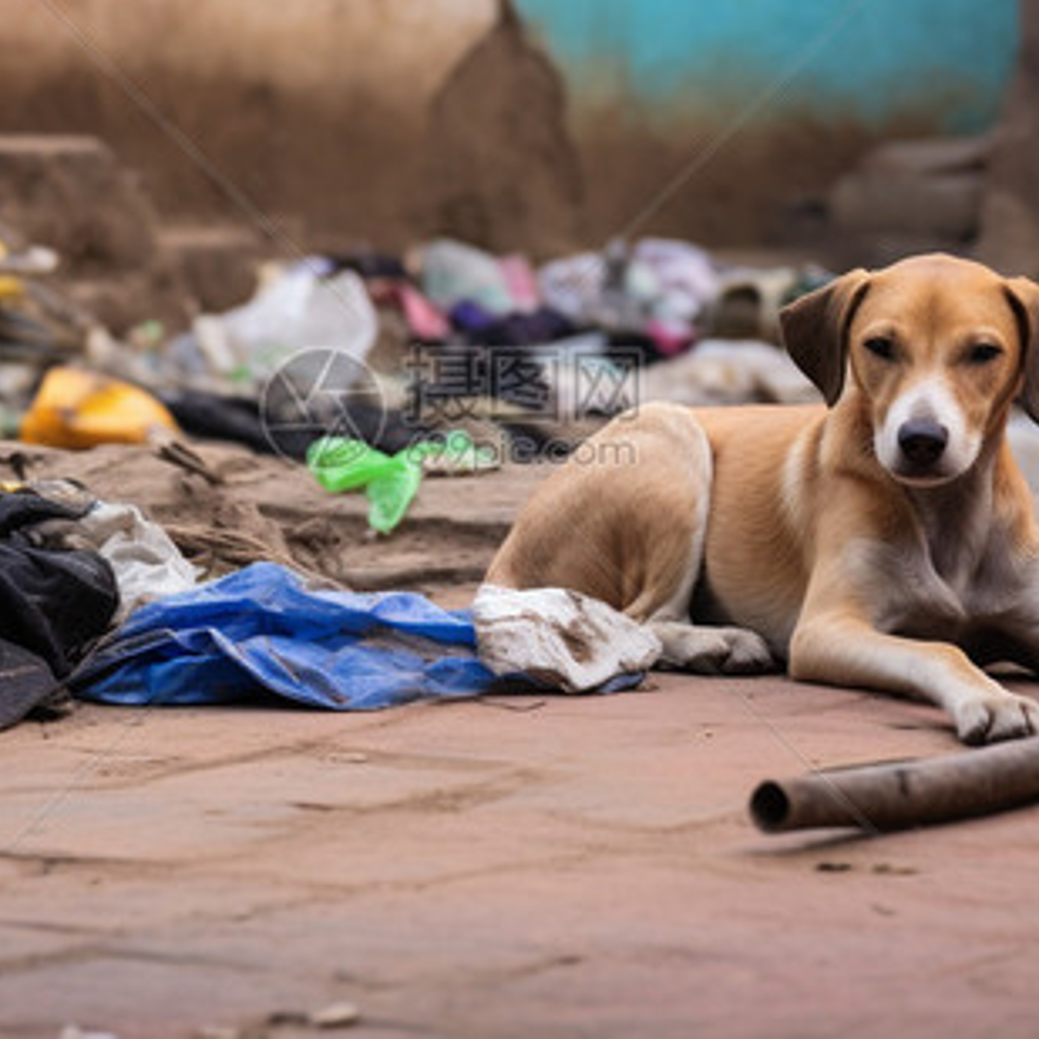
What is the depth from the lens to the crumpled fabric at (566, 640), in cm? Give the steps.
Edges: (470, 606), (662, 653)
Physical size parallel to the image plane ≈ 41.1 cm
Size in pixels = sqrt((662 - 470)^2 + (653 - 606)^2) = 198 px
Focal length ≈ 2650 px
Distance = focal length * physical size / size in pixels = 2650 * 41.1 / 198 = 550.1 cm
